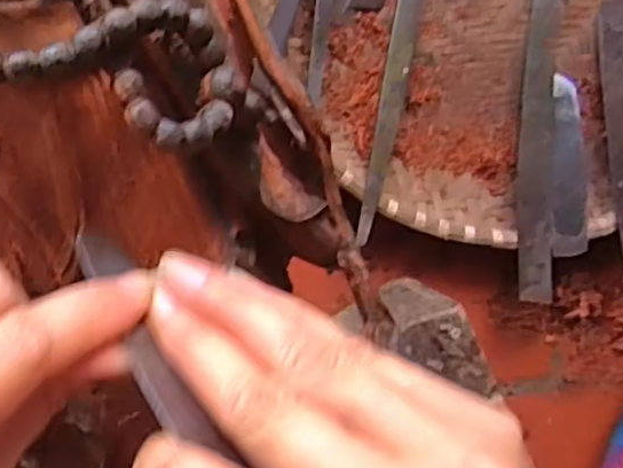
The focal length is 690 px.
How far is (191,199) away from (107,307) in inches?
2.34

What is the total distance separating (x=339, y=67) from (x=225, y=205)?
0.766ft

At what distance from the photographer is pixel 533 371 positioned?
49.7 cm

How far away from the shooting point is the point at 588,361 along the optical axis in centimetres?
50.5

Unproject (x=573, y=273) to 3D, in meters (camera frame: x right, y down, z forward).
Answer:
(0.160, 0.022, 0.481)

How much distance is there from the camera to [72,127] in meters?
0.202

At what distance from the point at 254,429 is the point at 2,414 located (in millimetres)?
58

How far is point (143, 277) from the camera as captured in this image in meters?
0.194

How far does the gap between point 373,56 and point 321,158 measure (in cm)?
19.7

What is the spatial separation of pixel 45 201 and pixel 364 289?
13.6 centimetres

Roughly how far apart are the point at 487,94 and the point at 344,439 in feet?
1.139

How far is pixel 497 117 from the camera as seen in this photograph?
472 mm

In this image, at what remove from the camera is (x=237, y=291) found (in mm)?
186

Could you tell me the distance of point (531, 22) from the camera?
18.14 inches

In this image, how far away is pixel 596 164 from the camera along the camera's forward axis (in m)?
0.478

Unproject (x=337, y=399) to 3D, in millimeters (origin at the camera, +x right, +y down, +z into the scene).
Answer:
(4, 38, 171)

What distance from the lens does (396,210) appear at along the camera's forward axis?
0.433 metres

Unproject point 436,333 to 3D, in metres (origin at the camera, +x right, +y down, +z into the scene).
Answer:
(0.063, 0.050, 0.393)
